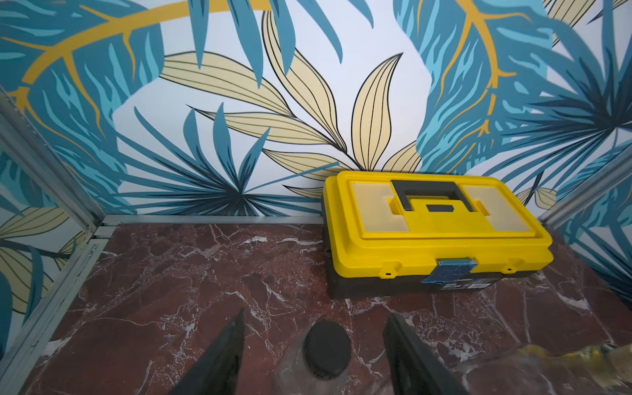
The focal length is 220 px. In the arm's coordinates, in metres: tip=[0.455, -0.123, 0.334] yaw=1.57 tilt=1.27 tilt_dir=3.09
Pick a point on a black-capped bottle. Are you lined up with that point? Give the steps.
Black-capped bottle: at (327, 349)
Going straight down, the gripper lands at: (299, 355)
Gap right in the picture ≈ 0.017 m
Gap up in the picture ≈ 0.003 m
Picture right, in the arm's axes = (cos(yaw), sin(yaw)) = (cos(1.57), sin(1.57)) = (0.001, 1.000)
Picture up, in the arm's axes = (-sin(yaw), cos(yaw)) = (-1.000, 0.001)
Move = gap right * picture right + gap up * picture up = 0.017 * (0.001, 1.000) + 0.003 * (-1.000, 0.001) = (-0.003, 0.017) m
Goal = tip + move = (0.455, -0.123) + (-0.003, 0.017) = (0.452, -0.106) m
Distance to move = sqrt((-0.003)^2 + 0.017^2) = 0.017 m
Lined up (within 0.02 m)? 0.017 < 0.02, so yes
